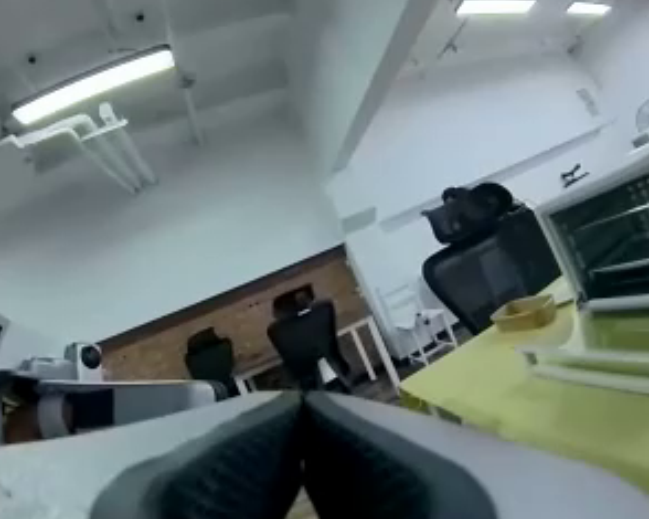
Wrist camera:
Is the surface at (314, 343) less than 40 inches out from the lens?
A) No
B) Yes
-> A
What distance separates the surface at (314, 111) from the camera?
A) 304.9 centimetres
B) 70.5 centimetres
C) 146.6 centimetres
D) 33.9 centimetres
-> A
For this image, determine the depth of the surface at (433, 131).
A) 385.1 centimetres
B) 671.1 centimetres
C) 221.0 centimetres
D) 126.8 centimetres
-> A
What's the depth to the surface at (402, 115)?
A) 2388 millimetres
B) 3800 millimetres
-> B
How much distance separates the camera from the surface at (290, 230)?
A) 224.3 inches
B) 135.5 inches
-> B
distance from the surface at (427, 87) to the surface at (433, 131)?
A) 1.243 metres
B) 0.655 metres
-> B
